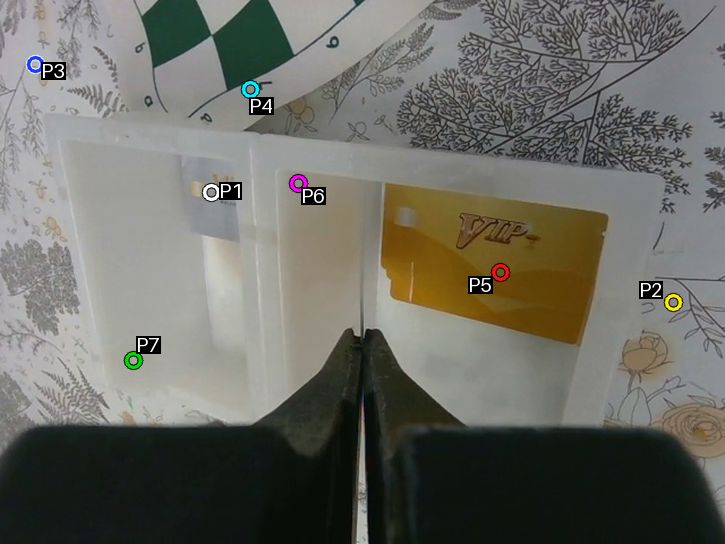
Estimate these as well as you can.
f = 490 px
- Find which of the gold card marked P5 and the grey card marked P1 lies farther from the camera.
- The grey card.
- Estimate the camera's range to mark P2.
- 189mm.
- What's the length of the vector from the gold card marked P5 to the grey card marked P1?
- 161mm.
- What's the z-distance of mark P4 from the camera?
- 234mm.
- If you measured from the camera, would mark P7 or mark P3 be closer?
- Mark P7.
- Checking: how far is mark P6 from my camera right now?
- 170mm.
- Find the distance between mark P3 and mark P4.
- 199mm.
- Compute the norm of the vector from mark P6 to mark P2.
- 151mm.
